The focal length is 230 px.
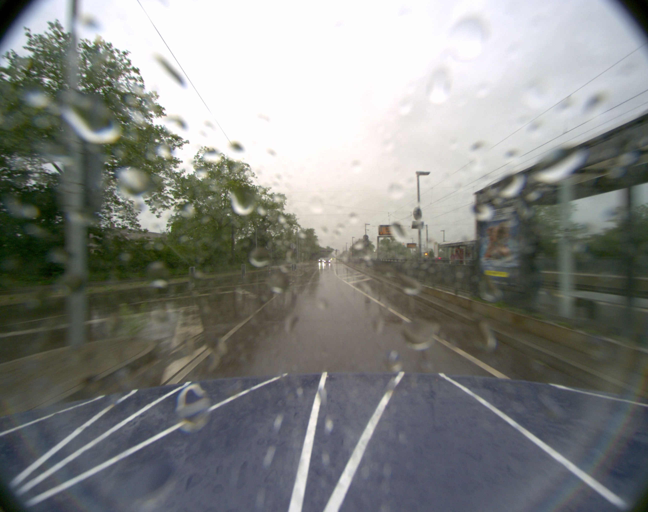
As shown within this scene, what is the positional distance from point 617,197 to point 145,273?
2670cm

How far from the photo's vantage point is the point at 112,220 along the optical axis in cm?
1937

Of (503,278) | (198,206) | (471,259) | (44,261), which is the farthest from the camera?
(471,259)

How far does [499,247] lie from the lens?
475cm

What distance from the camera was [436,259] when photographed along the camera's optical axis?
32.6m

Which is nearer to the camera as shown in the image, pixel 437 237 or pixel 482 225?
pixel 482 225

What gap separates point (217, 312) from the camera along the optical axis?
744 cm

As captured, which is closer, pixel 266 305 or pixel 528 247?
pixel 528 247

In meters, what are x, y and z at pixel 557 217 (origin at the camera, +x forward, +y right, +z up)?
(30.58, 31.18, 5.52)

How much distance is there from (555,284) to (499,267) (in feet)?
36.9

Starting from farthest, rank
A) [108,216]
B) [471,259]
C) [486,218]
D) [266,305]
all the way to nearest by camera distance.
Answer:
1. [471,259]
2. [108,216]
3. [266,305]
4. [486,218]

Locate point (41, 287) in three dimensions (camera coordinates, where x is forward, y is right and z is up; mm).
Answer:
(13937, -17399, -1771)

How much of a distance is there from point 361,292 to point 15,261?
21.4m

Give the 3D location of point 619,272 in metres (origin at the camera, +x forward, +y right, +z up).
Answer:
(12.23, 15.81, -0.77)

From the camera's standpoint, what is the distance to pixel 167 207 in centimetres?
1815

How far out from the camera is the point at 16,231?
13152 millimetres

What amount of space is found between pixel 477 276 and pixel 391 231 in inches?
494

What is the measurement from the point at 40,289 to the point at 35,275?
10.2 feet

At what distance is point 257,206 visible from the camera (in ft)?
99.9

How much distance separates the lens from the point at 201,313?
731 cm

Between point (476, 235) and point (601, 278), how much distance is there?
11374 millimetres

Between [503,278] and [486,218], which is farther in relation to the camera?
[486,218]

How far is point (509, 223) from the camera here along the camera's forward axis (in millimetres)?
4446
